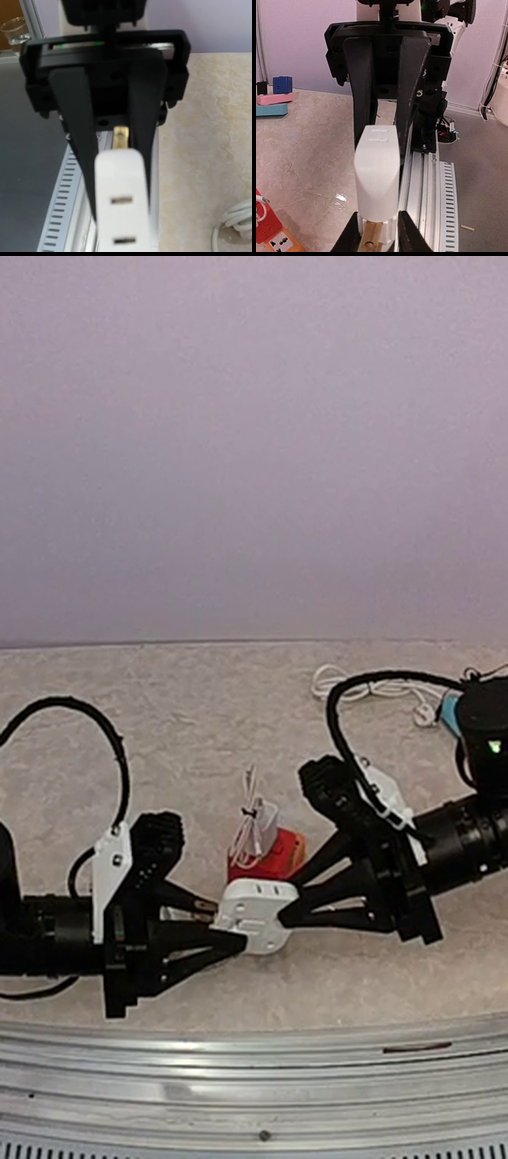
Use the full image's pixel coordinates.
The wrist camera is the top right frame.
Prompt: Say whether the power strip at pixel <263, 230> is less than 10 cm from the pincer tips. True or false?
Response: false

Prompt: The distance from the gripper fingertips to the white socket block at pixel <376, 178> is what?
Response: 1.8 in

